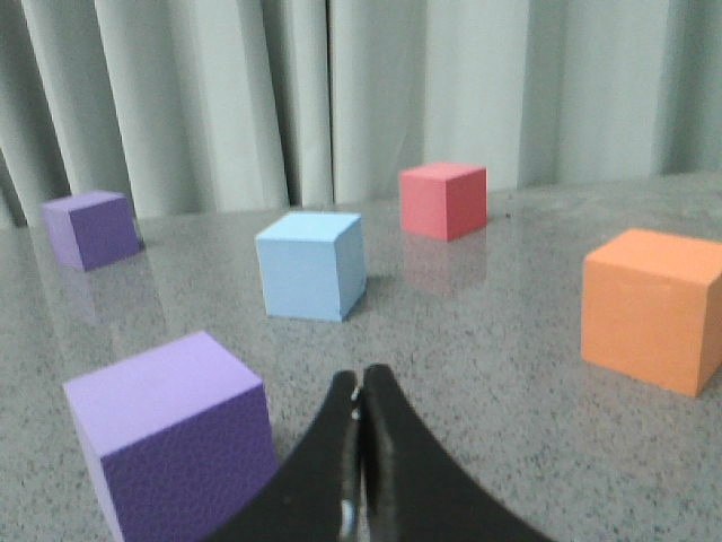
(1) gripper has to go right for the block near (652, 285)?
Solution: yes
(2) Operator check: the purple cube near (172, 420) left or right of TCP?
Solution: left
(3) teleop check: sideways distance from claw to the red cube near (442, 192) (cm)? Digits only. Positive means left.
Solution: -7.3
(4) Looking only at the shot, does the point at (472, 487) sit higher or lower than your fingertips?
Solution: lower
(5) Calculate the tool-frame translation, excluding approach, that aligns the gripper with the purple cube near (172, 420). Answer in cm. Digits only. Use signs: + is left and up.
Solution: [6.9, -5.1]
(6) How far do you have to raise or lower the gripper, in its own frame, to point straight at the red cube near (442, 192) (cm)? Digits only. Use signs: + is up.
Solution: -5.3
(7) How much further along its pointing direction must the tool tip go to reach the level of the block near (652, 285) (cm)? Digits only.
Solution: 15.7
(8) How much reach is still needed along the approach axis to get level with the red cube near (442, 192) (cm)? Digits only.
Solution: 40.6
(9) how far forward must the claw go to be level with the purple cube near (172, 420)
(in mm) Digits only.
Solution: 65
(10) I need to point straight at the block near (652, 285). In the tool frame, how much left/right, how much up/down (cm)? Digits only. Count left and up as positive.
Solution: [-14.1, -3.9]
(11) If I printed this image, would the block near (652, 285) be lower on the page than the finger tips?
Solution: no
